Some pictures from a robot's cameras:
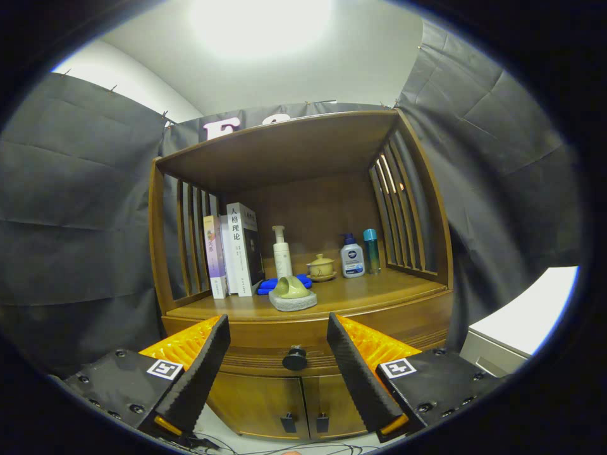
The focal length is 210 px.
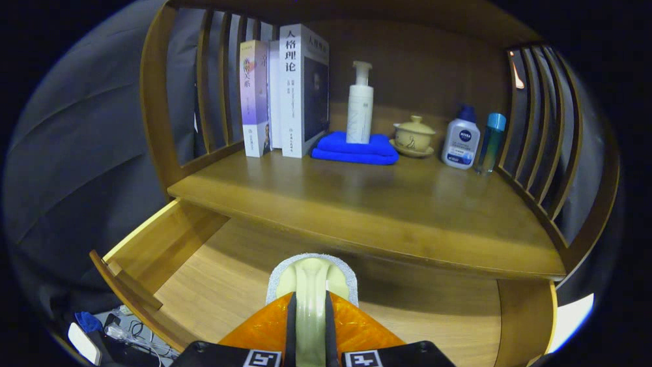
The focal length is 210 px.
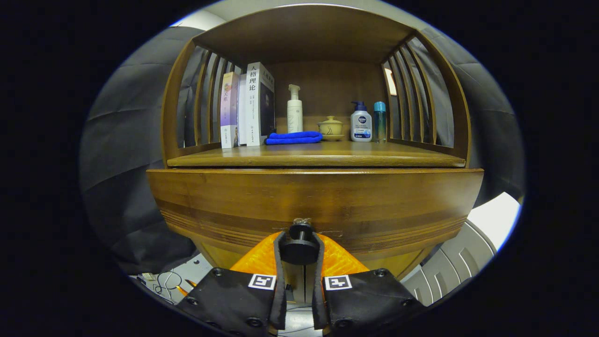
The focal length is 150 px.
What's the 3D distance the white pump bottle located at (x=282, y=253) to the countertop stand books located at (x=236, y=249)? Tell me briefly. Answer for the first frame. 13.0 centimeters
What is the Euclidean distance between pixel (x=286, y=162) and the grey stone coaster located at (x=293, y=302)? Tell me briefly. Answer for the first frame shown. Around 39.9 centimeters, point to point.
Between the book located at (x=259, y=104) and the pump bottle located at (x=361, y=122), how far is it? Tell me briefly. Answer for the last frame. I get 27.9 centimeters.
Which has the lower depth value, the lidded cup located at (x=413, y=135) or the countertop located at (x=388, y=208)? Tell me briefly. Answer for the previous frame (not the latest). It looks like the countertop is nearer.
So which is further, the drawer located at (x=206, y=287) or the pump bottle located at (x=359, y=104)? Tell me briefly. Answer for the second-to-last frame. The pump bottle sits farther back.
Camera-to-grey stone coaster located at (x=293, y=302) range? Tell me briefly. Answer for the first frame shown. About 32.0 centimeters from the camera.
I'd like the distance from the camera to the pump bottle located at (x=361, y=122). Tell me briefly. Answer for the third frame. It's 38.7 centimeters away.
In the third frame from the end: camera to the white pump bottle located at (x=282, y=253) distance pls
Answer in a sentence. The camera is 56.2 centimeters from the white pump bottle located at (x=282, y=253).
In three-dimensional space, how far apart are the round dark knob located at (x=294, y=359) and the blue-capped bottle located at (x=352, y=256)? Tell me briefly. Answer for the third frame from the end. Roughly 37.2 centimeters.
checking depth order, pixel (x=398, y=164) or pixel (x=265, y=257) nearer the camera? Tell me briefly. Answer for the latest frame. It's pixel (x=265, y=257).
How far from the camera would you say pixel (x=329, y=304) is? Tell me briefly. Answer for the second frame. I'd estimate 10.6 centimeters.
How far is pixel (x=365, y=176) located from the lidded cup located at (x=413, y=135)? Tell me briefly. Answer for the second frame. Just about 15.0 centimeters.
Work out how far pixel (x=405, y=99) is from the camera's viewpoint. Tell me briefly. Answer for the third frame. Close to 30.7 centimeters.
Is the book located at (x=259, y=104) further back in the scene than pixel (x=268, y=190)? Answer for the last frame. Yes.
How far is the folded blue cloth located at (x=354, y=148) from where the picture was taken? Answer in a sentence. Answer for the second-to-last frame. The camera is 33.6 centimeters from the folded blue cloth located at (x=354, y=148).
